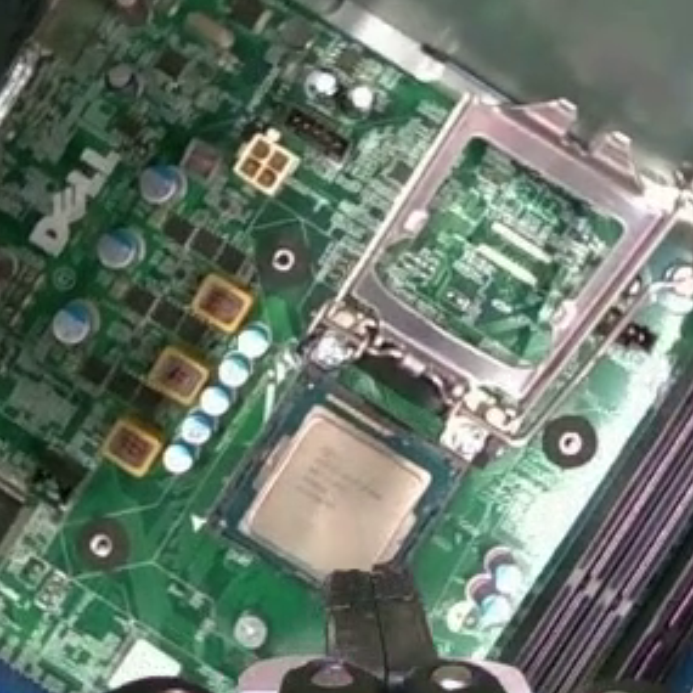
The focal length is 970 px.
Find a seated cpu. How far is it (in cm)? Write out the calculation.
Position in the image: (336, 494)
Edge pixels: (267, 447), (410, 545)
Span in pixels = √((410 − 267)² + (545 − 447)²) = 173 px
Real span ≈ 3.8 cm
Distance from the camera = focal length × real span / span in pixels = 970 × 3.8 / 173 = 21.3 cm
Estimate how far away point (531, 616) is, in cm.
21.1
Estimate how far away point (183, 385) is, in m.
0.207
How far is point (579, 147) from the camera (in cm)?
18.7
